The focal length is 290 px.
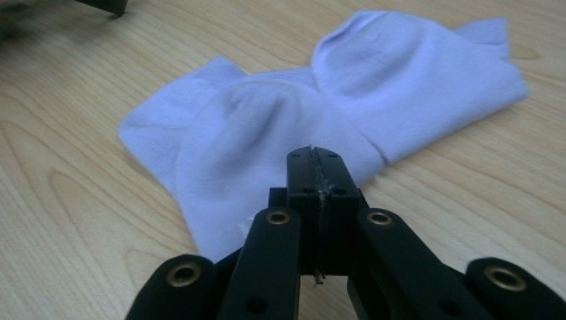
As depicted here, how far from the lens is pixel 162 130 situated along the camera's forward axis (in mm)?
143

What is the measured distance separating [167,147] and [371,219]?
10.5 cm

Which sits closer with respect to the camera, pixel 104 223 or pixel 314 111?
pixel 314 111

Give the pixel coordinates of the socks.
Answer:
(319, 99)

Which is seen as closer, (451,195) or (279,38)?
(451,195)

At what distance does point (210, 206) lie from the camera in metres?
0.095

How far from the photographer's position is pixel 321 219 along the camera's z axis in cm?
7.3

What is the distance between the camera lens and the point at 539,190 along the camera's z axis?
5.07 inches

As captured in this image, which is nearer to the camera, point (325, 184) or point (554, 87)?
point (325, 184)

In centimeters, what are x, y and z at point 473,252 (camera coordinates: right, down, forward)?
(7.7, 3.7, 11.6)

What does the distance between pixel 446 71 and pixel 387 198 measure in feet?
0.238

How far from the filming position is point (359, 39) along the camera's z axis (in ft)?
0.497

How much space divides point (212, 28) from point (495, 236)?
0.627 ft

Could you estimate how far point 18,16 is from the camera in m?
0.199

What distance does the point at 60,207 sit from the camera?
0.128 m

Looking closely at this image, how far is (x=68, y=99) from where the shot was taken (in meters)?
0.160

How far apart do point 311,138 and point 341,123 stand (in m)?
0.012

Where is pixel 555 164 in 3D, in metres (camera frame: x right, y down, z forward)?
(0.128, 0.002, 0.135)
